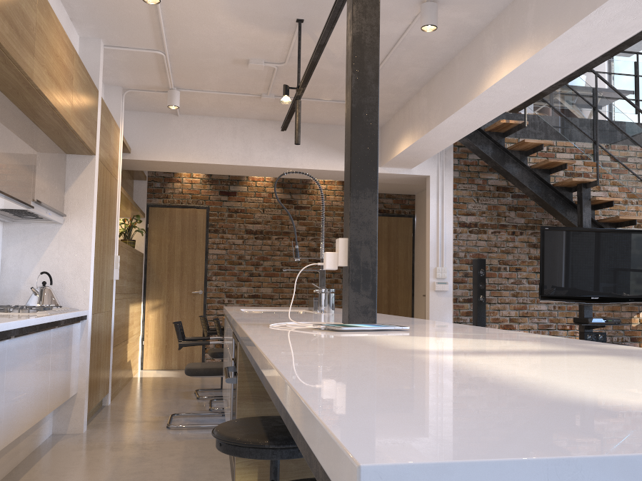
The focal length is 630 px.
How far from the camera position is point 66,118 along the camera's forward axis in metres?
3.72

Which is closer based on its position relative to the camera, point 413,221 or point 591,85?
point 591,85

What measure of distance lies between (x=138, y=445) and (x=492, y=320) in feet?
14.2

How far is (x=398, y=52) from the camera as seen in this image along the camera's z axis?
486cm

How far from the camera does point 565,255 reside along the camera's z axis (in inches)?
248

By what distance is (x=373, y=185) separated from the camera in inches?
85.3

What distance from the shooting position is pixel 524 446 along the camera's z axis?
0.44 metres

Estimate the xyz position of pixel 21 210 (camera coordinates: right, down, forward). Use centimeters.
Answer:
(-187, -19, 400)

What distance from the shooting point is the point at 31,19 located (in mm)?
2974

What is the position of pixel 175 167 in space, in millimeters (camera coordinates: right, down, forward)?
(-1588, -798, 6961)

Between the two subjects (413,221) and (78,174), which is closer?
(78,174)

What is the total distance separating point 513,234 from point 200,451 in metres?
4.61

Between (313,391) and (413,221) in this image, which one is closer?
(313,391)

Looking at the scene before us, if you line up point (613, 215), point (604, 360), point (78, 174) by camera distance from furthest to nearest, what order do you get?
1. point (613, 215)
2. point (78, 174)
3. point (604, 360)

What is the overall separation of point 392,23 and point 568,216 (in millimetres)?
3582

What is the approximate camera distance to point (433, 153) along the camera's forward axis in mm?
6275

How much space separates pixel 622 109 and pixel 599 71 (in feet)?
1.80

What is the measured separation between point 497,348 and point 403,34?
3644mm

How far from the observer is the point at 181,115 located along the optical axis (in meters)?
6.71

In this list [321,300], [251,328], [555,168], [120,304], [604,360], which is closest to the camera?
[604,360]

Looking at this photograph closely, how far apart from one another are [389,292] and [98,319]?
4.63 meters

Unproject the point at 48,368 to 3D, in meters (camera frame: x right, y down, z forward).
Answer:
(-1.57, 0.74, 3.69)

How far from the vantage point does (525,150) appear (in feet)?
22.1
